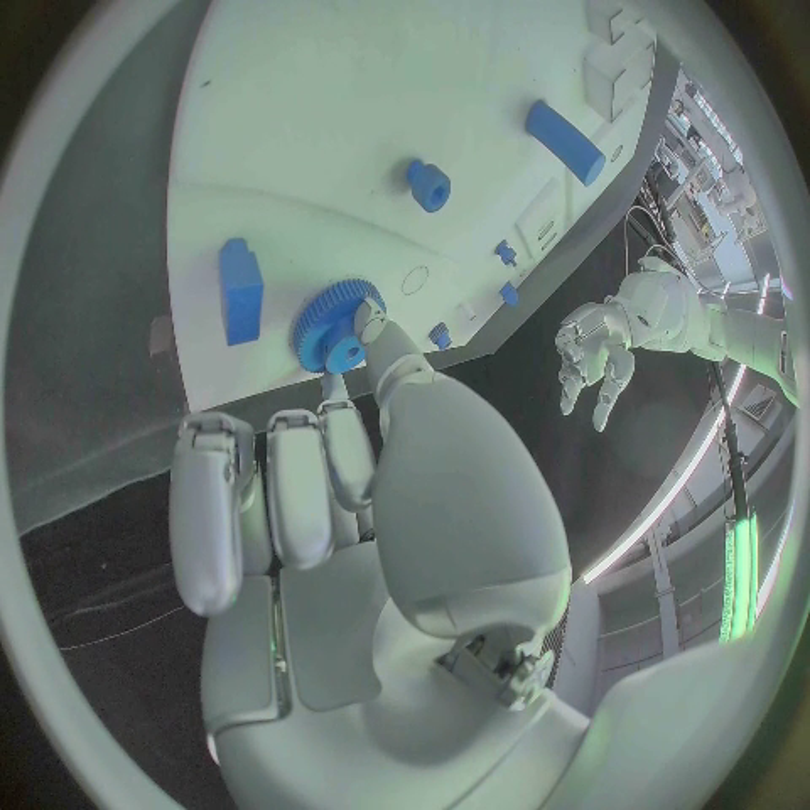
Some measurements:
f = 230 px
The real-world distance between the larger blue gear at pixel <319, 333> and the small blue block at pixel <240, 282> is approximately 64 millimetres.
The z-distance from the camera to the larger blue gear is 119 millimetres.
Based on the photo, the length of the small blue block at pixel <240, 282> is estimated at 31 millimetres.
